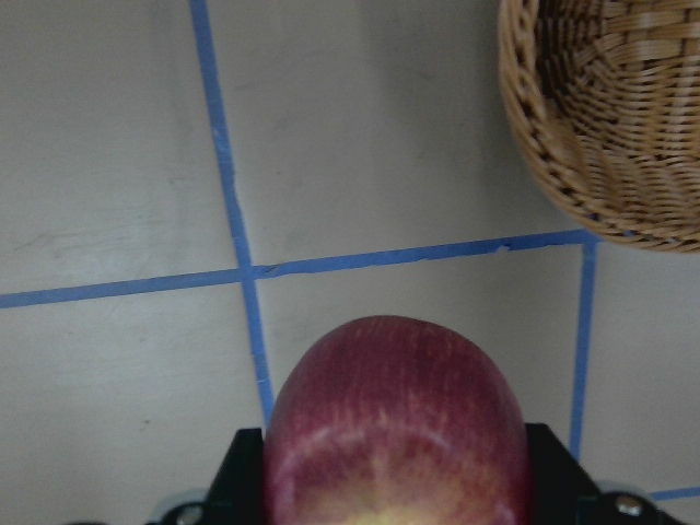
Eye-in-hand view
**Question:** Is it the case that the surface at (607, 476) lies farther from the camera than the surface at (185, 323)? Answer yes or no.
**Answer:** yes

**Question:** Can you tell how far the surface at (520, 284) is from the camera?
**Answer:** 35.7 cm

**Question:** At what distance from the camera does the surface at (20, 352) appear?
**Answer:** 36.2 cm

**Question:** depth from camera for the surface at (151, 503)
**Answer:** 41.2 cm

